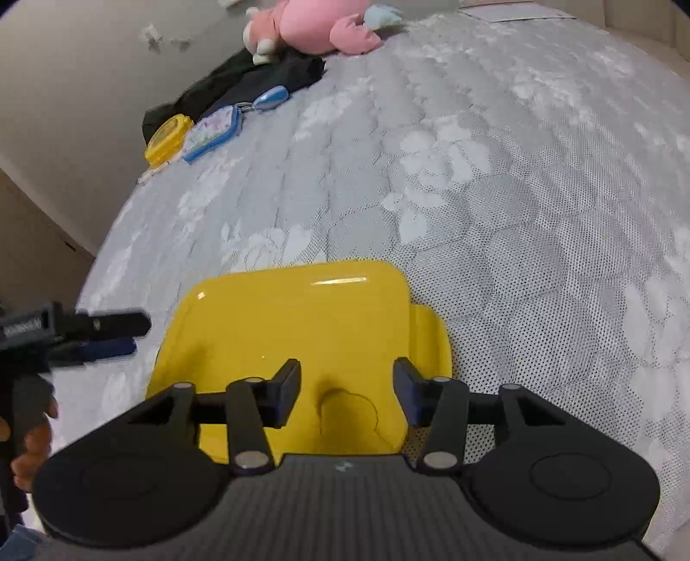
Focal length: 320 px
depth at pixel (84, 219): 170.7 centimeters
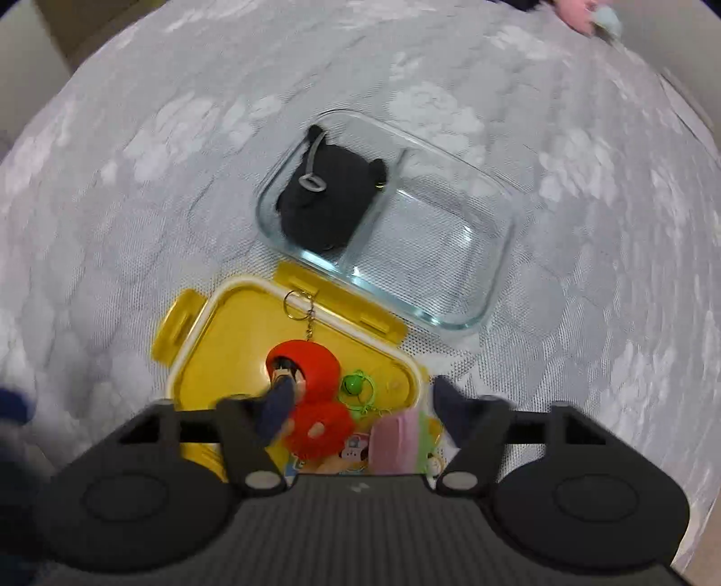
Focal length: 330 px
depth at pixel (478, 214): 30.7 centimeters
